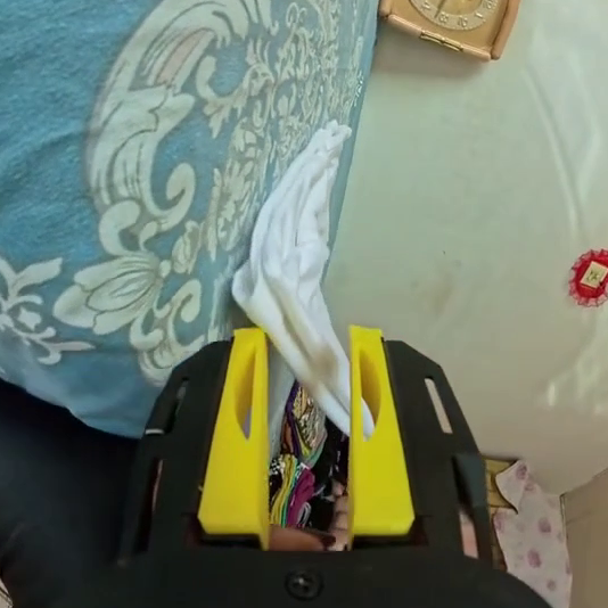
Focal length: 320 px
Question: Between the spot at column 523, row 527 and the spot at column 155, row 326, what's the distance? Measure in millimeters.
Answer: 2916 millimeters

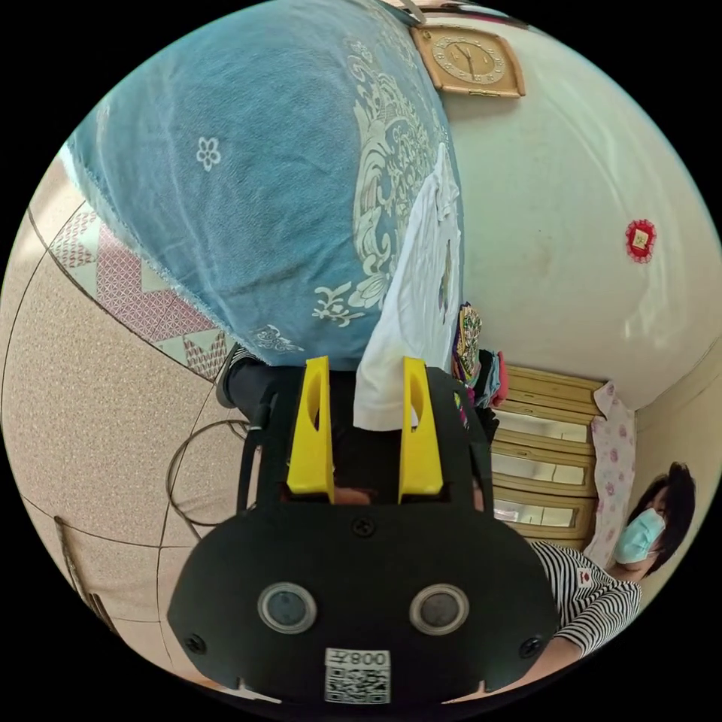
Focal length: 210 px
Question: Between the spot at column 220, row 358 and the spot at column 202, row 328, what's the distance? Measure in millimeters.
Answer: 129 millimeters

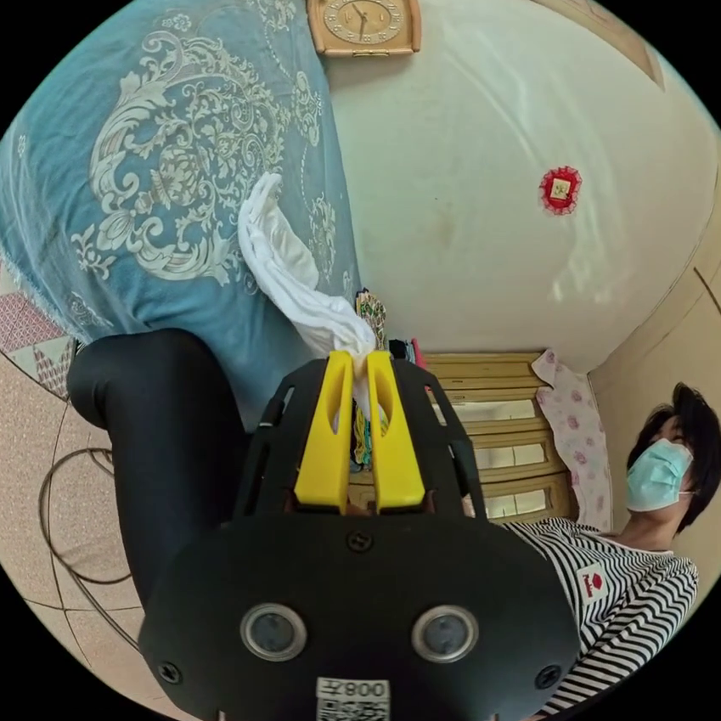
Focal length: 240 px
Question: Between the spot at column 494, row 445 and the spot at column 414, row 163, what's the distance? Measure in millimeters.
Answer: 2252 millimeters

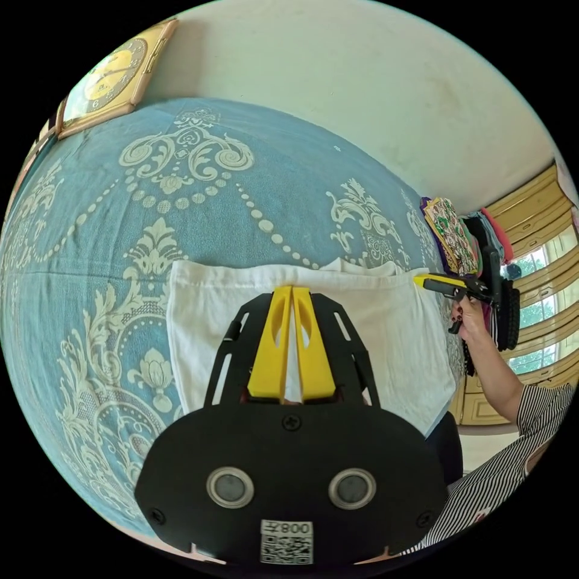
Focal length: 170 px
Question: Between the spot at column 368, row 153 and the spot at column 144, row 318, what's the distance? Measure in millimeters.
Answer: 1010 millimeters

